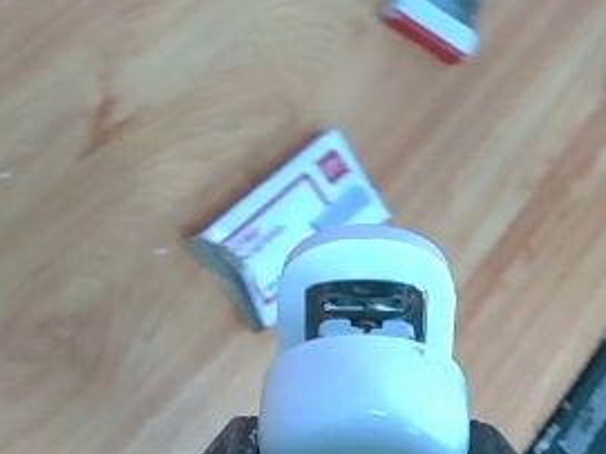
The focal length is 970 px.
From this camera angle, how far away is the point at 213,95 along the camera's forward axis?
341 millimetres

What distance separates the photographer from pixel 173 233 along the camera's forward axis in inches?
12.76

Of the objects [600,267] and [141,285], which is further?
[600,267]

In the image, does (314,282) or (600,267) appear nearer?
(314,282)

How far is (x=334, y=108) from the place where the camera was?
36.4cm

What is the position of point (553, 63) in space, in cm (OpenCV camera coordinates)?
(11.0, -7.1, 42.7)

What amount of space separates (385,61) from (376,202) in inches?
2.41

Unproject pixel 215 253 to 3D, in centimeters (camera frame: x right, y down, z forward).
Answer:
(-2.8, 1.0, 32.4)

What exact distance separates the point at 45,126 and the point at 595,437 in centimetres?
25.5

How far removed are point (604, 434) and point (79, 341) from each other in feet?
0.76

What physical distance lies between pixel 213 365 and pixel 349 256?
177 millimetres

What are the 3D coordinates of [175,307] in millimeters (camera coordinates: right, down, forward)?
(-41, 27, 320)

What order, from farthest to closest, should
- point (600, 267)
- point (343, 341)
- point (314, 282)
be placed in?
point (600, 267) → point (314, 282) → point (343, 341)

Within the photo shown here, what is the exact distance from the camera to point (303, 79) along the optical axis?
360mm

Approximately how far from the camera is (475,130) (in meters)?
0.40

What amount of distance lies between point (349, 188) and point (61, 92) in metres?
0.10

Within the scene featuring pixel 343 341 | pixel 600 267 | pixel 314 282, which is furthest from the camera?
pixel 600 267

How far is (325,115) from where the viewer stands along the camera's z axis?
0.36 m

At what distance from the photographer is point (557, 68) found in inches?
16.88

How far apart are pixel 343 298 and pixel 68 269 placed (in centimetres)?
16.9

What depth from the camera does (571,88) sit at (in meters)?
0.43

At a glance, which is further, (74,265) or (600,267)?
(600,267)

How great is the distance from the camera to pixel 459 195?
388 mm
